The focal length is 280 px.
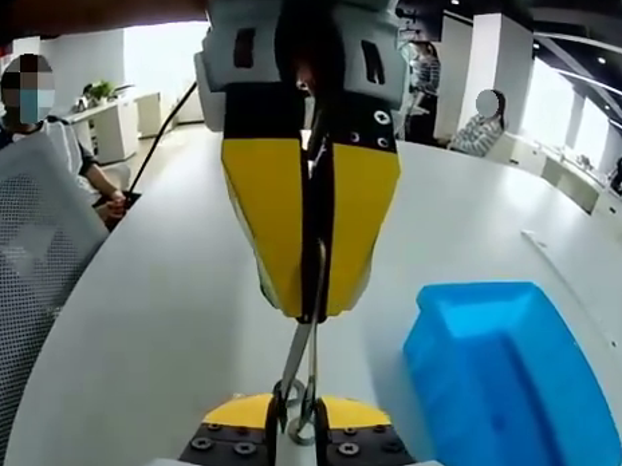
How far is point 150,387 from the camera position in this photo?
132mm

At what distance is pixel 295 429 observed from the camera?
0.404ft

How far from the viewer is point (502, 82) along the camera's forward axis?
9.429 feet

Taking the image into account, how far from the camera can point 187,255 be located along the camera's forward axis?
0.796 ft

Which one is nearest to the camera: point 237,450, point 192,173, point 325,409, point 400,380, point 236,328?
point 237,450

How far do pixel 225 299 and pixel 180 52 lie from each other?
171.58 inches

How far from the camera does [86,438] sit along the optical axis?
90 millimetres

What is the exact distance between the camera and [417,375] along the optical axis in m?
0.148

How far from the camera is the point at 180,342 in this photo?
0.540ft

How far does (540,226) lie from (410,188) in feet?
0.894

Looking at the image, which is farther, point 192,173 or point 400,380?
point 192,173

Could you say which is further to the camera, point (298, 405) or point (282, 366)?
point (282, 366)

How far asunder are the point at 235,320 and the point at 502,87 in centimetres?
443.0

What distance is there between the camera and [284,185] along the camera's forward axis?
7.0cm

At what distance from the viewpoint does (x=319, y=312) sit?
0.071 meters

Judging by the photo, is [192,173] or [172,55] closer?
[192,173]

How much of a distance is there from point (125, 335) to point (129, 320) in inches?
0.55

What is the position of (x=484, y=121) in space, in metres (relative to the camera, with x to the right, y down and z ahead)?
(1.292, -0.880, 1.721)

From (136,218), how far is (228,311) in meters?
0.195

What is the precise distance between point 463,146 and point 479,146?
4.80 inches

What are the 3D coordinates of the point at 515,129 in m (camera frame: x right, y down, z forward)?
(3.013, -1.651, 3.200)

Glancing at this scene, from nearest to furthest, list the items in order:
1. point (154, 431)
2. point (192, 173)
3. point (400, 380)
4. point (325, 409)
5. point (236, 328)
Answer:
point (325, 409) → point (154, 431) → point (400, 380) → point (236, 328) → point (192, 173)

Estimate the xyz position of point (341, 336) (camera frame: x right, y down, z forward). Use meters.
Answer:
(0.021, 0.070, 0.183)
